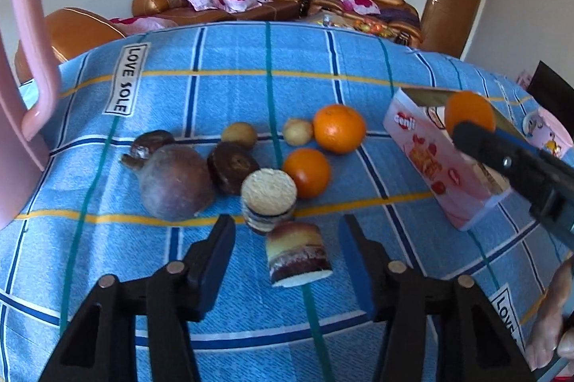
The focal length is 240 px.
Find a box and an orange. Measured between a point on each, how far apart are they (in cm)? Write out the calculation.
Box: pixel (467, 189), depth ≈ 15.5 cm
Orange: pixel (338, 126), depth ≈ 19.4 cm
Difference across the image ≈ 11.4 cm
Depth difference = 19.4 − 15.5 = 3.9 cm
Total distance = √(difference across the image² + depth difference²) = √(11.4² + 3.9²) = 12.0 cm
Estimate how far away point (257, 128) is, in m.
0.222
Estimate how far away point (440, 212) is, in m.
0.177
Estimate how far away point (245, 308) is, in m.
0.115
